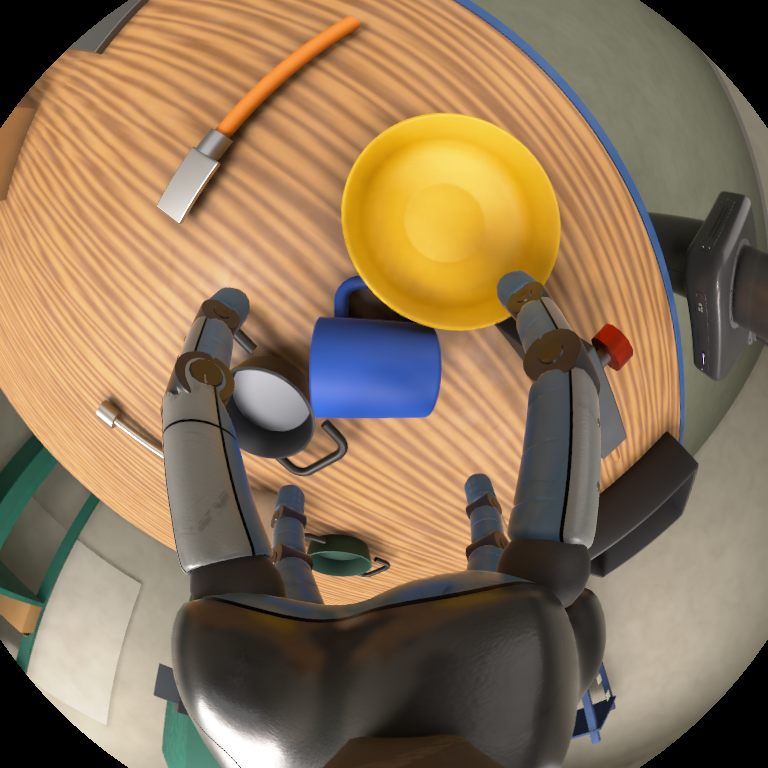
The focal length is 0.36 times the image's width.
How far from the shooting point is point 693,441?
180.2 cm

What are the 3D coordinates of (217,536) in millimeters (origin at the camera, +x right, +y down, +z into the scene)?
(-29, 26, 37)

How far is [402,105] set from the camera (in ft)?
0.450

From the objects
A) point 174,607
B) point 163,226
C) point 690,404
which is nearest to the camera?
point 163,226

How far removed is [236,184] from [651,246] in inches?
16.94

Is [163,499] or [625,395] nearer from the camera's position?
[625,395]

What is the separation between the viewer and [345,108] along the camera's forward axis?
0.449 feet

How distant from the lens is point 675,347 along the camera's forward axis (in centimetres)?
25.3

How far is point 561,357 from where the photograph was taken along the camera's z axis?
58 mm

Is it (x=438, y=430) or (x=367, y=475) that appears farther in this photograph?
(x=367, y=475)

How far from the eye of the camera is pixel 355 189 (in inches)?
5.54

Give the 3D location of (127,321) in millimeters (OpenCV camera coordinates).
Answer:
(-278, -68, 204)

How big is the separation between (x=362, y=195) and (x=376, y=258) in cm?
4.7

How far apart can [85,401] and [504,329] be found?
0.562 metres

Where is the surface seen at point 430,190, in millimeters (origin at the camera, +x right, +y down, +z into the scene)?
(35, -144, 171)

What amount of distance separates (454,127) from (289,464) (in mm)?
324

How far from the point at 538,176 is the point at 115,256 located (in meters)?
0.384

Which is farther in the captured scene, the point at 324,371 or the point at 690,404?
the point at 690,404

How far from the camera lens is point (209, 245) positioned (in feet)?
0.602

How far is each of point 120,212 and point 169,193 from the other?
8.7 centimetres

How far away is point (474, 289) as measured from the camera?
0.659 feet

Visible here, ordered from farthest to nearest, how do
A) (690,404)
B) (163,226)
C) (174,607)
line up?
1. (174,607)
2. (690,404)
3. (163,226)

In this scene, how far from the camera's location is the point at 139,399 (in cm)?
25.2
